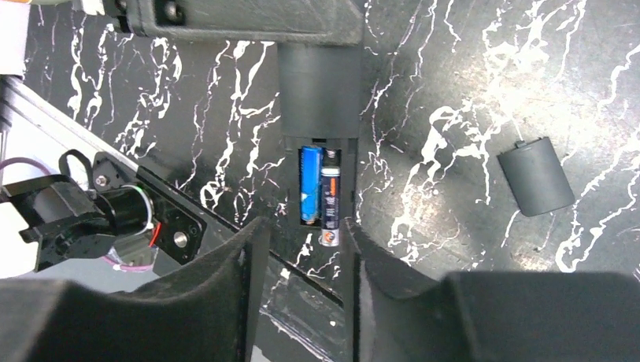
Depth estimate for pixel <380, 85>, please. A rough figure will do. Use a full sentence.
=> The z-distance from the camera to pixel <380, 85> is 0.31 m.
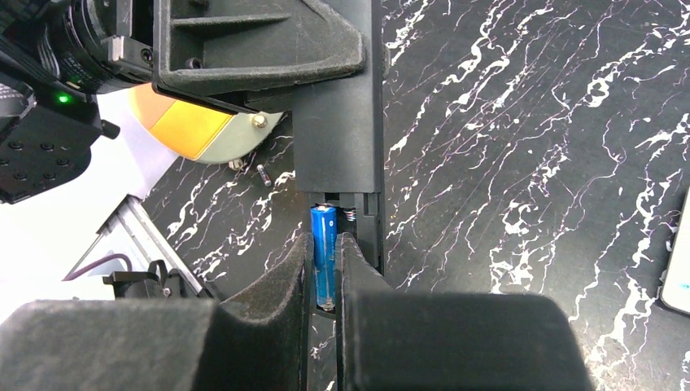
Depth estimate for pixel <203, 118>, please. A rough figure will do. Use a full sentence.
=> The z-distance from the camera to pixel <203, 118> is 0.49 m.
